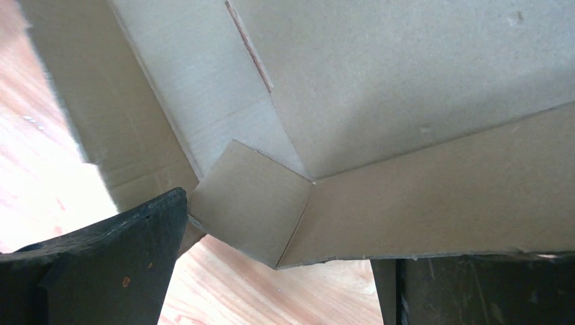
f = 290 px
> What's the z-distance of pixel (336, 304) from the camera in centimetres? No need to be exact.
19 centimetres
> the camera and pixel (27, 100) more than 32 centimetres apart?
no
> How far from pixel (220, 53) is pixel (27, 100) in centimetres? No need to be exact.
12 centimetres
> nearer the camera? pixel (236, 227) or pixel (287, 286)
pixel (236, 227)
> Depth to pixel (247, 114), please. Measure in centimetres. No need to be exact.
18 centimetres
